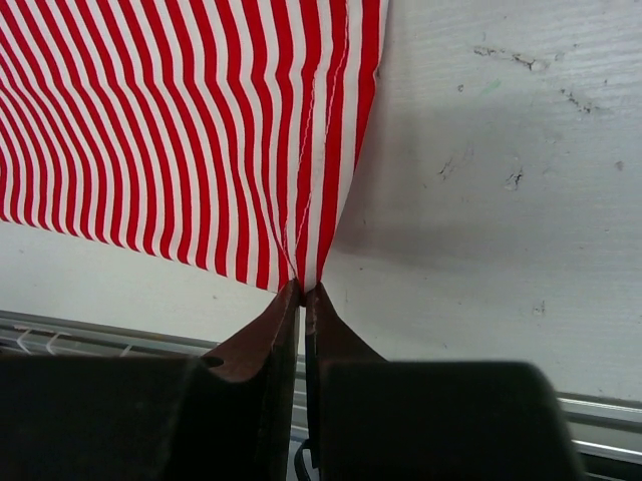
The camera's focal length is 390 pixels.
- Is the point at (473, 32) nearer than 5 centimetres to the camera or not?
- no
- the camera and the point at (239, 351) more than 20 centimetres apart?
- no
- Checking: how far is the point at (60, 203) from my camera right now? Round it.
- approx. 20 centimetres
